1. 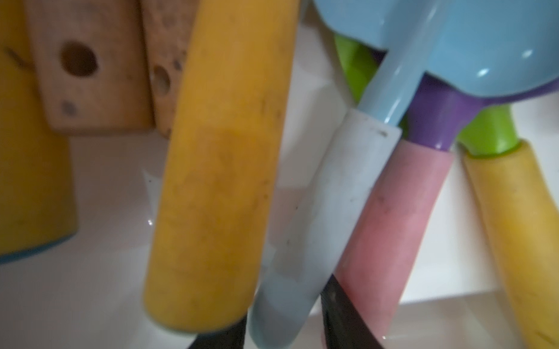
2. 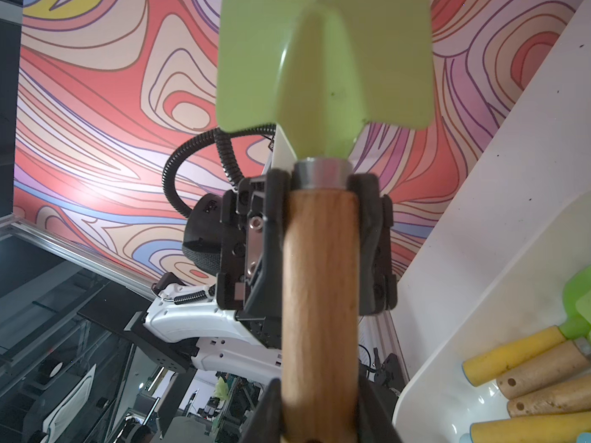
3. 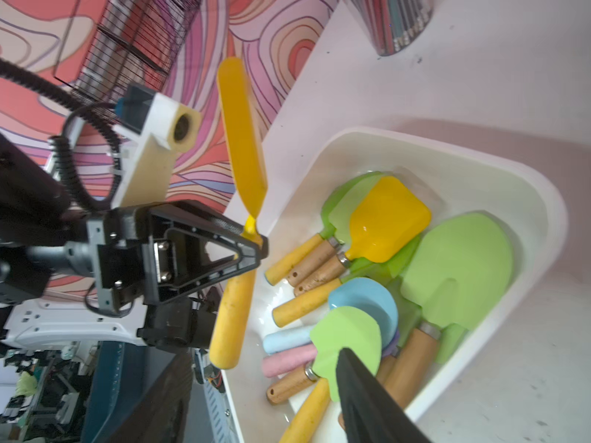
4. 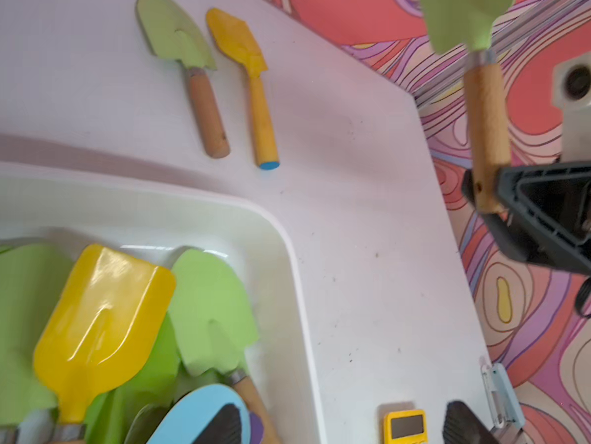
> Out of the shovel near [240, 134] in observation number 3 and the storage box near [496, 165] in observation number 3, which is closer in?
shovel
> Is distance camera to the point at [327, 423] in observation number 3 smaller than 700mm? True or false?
true
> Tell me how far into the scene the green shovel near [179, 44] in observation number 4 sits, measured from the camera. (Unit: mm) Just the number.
374
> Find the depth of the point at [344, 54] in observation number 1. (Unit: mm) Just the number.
65
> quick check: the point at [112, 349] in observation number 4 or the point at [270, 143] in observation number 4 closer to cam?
point at [112, 349] in observation number 4
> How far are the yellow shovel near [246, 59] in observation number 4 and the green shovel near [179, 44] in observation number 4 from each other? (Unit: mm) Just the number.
75
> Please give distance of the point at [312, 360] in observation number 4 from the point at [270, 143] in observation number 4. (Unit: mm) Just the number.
234
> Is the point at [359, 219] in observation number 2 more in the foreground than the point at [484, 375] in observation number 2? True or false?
true
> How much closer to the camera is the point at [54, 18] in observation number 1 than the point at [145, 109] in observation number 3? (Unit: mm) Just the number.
124
